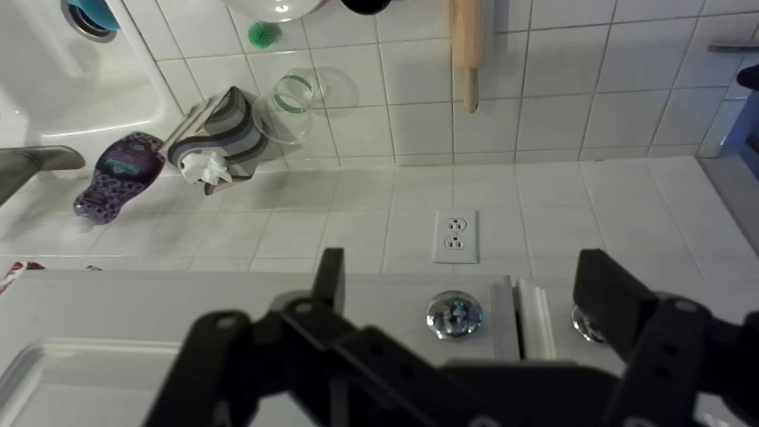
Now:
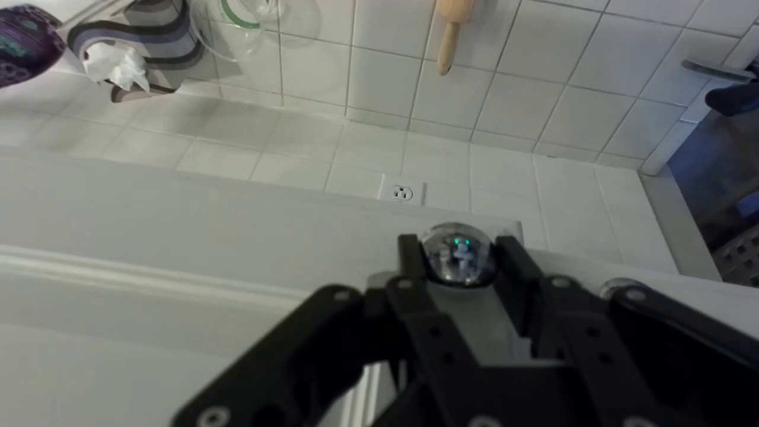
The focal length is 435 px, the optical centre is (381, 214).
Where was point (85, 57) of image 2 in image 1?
[182, 166]
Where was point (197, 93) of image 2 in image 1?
[269, 170]
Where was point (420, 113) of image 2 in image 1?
[462, 147]
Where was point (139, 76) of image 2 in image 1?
[222, 172]
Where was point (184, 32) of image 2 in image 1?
[251, 128]
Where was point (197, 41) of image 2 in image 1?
[261, 134]
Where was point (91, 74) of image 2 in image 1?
[188, 178]
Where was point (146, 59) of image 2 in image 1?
[225, 158]
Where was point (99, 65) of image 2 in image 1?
[192, 170]
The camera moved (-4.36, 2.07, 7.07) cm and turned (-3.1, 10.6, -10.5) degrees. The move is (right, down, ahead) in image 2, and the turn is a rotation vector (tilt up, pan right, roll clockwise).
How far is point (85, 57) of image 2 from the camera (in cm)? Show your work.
Match in image 1: (182, 166)
Lens distortion: small
Without the rotation = (182, 166) rotated by (3.1, -10.6, 10.5) degrees = (89, 88)
Disparity in y = 88 - 57 = 31 px
Pixels from centre = 88 - 214 = -126 px
Depth = (focal length × move down - pixels from centre × move ahead) / disparity = (435 × 2.07 - (-126) × 7.07) / 31 = (900.45 - (-890.82)) / 31 = 1791.27 / 31 = 57.8 cm
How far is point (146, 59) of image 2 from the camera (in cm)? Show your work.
Match in image 1: (225, 158)
Lens distortion: small
Without the rotation = (225, 158) rotated by (3.1, -10.6, 10.5) degrees = (142, 90)
Disparity in y = 90 - 59 = 31 px
Pixels from centre = 90 - 214 = -124 px
Depth = (focal length × move down - pixels from centre × move ahead) / disparity = (435 × 2.07 - (-124) × 7.07) / 31 = (900.45 - (-876.68)) / 31 = 1777.13 / 31 = 57.3 cm
